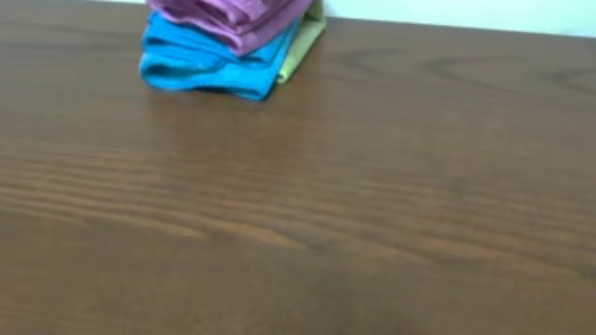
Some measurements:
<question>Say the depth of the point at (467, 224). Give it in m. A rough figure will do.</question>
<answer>The depth is 0.35 metres.</answer>
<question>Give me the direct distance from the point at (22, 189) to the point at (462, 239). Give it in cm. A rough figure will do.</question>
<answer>Just about 29 centimetres.</answer>
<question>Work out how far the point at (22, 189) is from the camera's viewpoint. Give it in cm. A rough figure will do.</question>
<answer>37 centimetres or so.</answer>
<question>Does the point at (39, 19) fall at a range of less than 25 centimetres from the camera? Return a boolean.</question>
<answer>False</answer>
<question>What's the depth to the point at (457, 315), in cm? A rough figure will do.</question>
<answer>Looks like 29 centimetres.</answer>
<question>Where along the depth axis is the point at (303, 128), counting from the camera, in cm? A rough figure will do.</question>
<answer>Looks like 43 centimetres.</answer>
